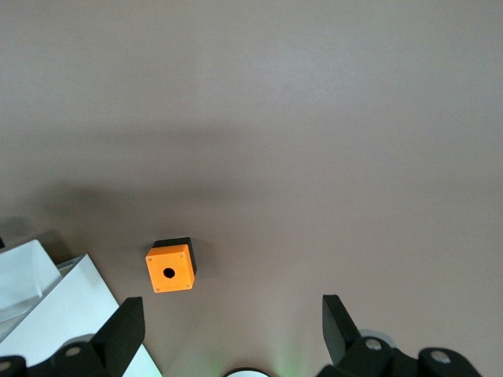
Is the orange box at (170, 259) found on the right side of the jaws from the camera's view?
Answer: nope
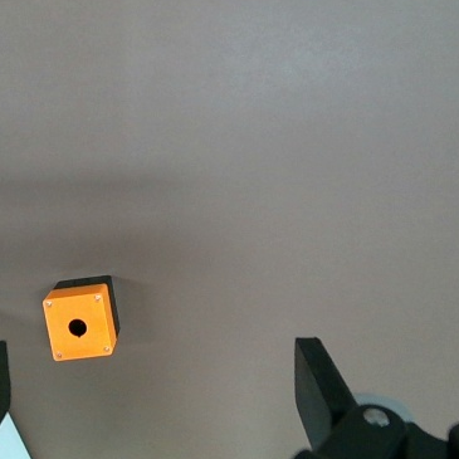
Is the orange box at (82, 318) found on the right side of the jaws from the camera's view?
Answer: nope
